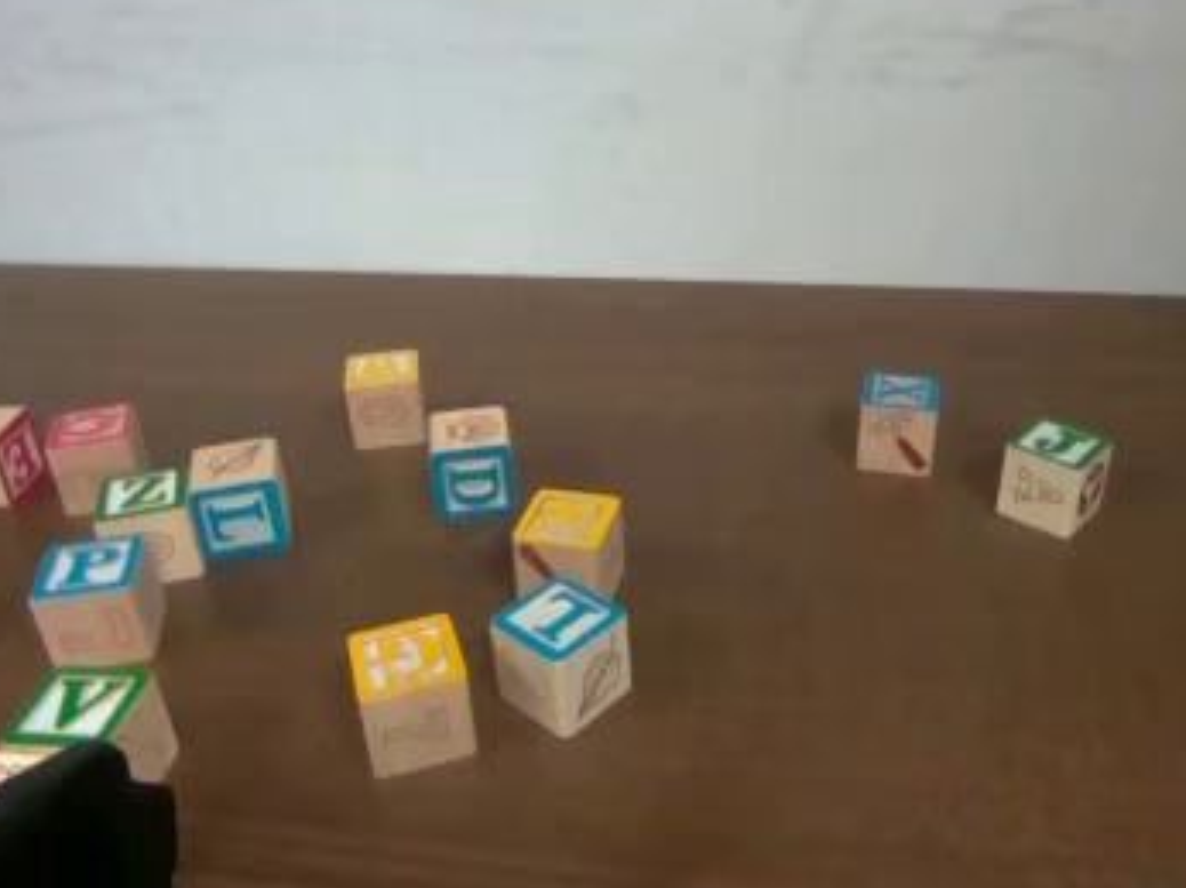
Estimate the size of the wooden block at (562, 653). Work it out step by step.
Actual span ≈ 4.6 cm
Edges: (505, 697), (623, 608)
Span in the image = √((623 - 505)² + (697 - 608)²) = 148 px
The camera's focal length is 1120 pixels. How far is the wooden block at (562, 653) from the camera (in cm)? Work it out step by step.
Distance = focal length × actual span / span in the image = 1120 × 4.6 / 148 = 34.8 cm
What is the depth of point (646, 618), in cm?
38.5
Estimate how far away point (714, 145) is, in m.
0.60
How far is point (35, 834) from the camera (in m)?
0.07
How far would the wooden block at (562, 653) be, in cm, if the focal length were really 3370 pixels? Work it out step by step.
Distance = focal length × actual span / span in the image = 3370 × 4.6 / 148 = 104.7 cm
